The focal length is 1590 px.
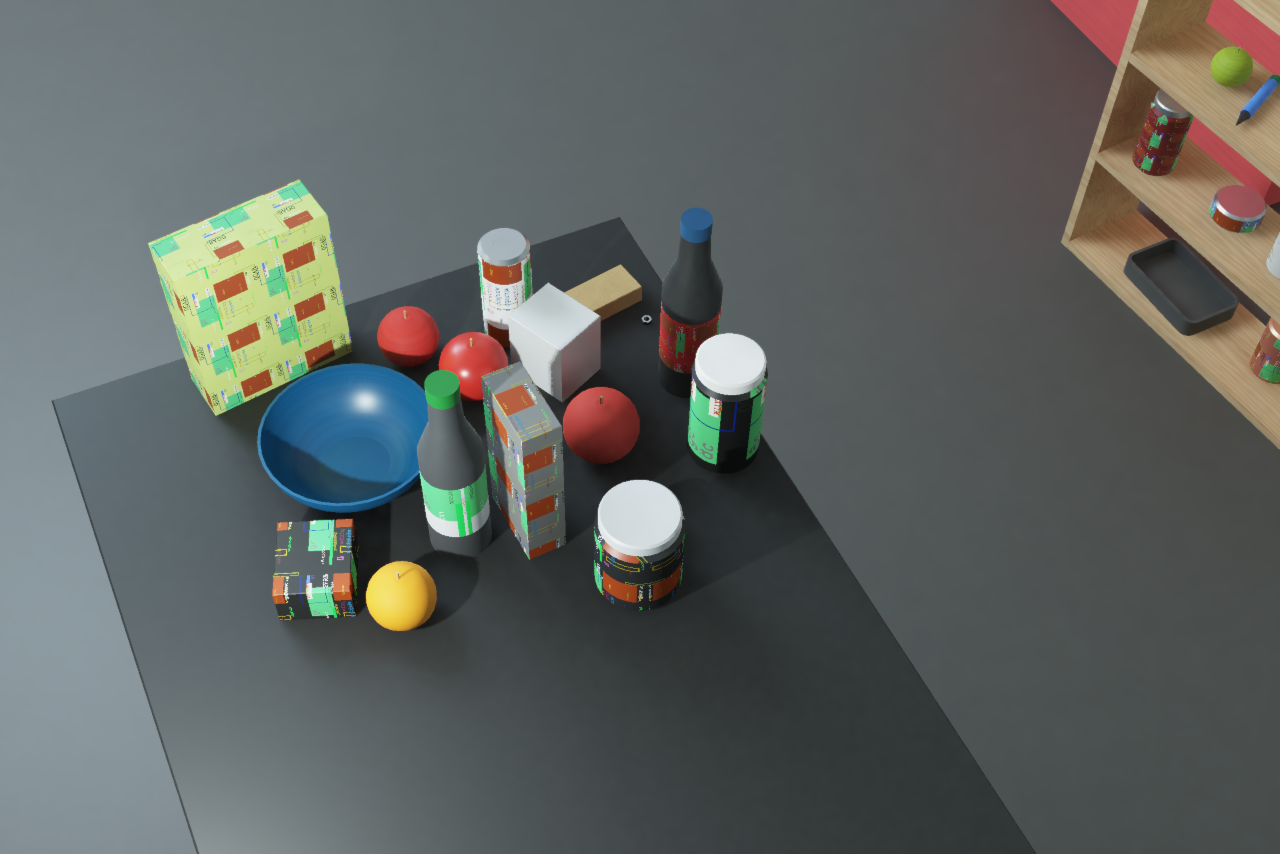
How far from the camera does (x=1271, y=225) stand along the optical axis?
103.68 inches

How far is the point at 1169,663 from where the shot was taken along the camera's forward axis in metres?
2.388

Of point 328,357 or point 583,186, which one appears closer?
point 328,357

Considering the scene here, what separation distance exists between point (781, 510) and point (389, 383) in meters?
0.414

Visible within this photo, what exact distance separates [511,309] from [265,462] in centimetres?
29.7

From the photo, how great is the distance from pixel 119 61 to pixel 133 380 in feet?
5.742

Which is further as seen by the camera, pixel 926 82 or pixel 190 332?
pixel 926 82

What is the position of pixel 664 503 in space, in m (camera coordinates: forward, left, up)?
(1.446, -0.022, -0.069)

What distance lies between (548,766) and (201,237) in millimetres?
592

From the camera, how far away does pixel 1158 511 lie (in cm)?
255.8

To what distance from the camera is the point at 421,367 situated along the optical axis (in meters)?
1.677

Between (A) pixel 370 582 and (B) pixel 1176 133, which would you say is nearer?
(A) pixel 370 582

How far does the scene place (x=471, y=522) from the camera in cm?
148.8

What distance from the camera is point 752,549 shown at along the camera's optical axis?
154.5 centimetres

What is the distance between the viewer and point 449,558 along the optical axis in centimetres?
153.1

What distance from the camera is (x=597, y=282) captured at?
172.6 cm

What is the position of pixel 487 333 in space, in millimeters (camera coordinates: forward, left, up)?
(1690, 162, 99)
